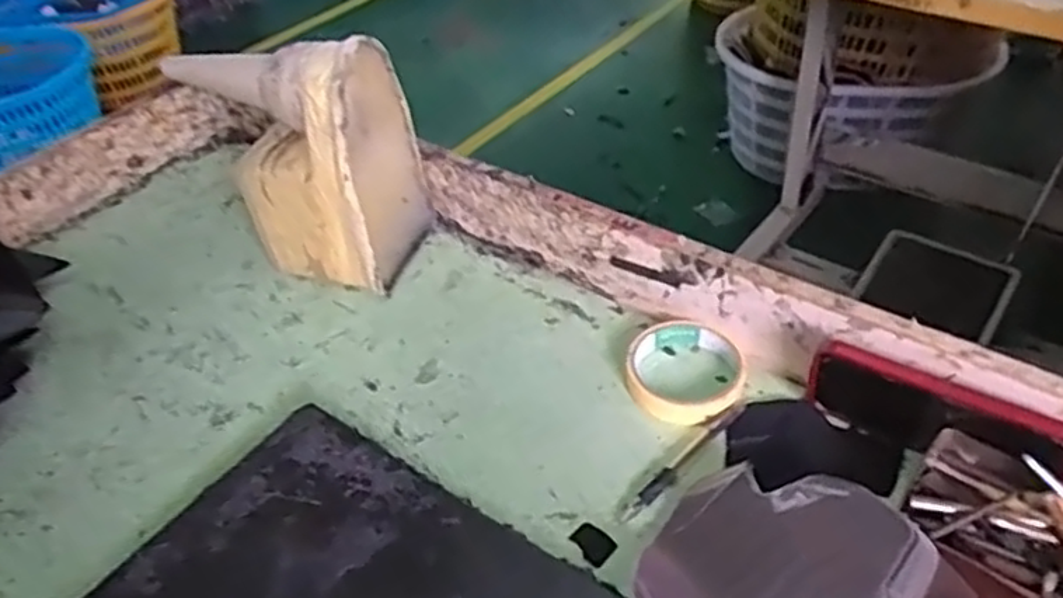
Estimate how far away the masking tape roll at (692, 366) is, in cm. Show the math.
Edges: (624, 374), (746, 374)
Physical span parallel to the image plane ≈ 9.0 cm
Span in the image = 746 − 624 = 122 px
Focal length ≈ 850 px
Depth = focal length × physical span / span in the image = 850 × 9.0 / 122 = 62.7 cm
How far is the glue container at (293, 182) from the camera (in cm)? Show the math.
Edges: (244, 54), (383, 293)
Physical span parallel to the image plane ≈ 23.5 cm
Span in the image = √((383 − 244)² + (293 − 54)²) = 276 px
Depth = focal length × physical span / span in the image = 850 × 23.5 / 276 = 72.4 cm
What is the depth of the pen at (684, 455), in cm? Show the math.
Edges: (736, 403), (623, 521)
Physical span parallel to the image plane ≈ 11.1 cm
Span in the image = √((736 − 623)² + (521 − 403)²) = 163 px
Depth = focal length × physical span / span in the image = 850 × 11.1 / 163 = 57.9 cm
